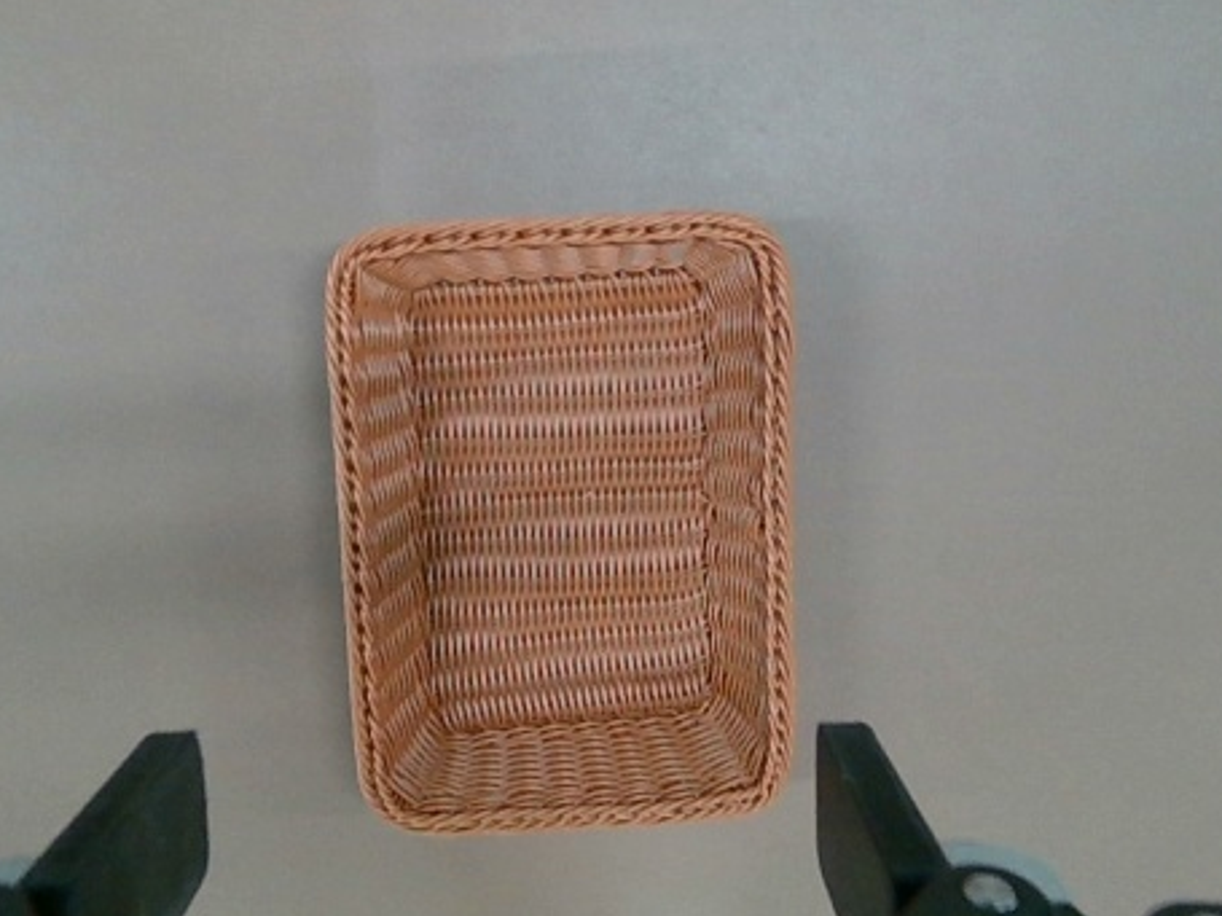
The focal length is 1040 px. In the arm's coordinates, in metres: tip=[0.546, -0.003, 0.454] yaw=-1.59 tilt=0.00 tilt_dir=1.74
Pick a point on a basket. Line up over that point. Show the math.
Basket: at (559, 390)
Spot straight below the gripper: (558, 380)
Gap right in the image ≈ 0.001 m
Gap up in the image ≈ -0.006 m
Image right, in the arm's axes = (cos(yaw), sin(yaw)) = (cos(-1.59), sin(-1.59)) = (-0.019, -1.000)
Image up, in the arm's axes = (-sin(yaw), cos(yaw)) = (1.000, -0.019)
Move = gap right × image right + gap up × image up = 0.001 × (-0.019, -1.000) + (-0.006) × (1.000, -0.019) = (-0.006, -0.001) m
New position = tip + move = (0.546, -0.003) + (-0.006, -0.001) = (0.540, -0.004) m
Length of the move = √((-0.006)² + (-0.001)²) = 0.006 m
Lined up before the move (within 0.02 m)? 0.006 < 0.02, so yes
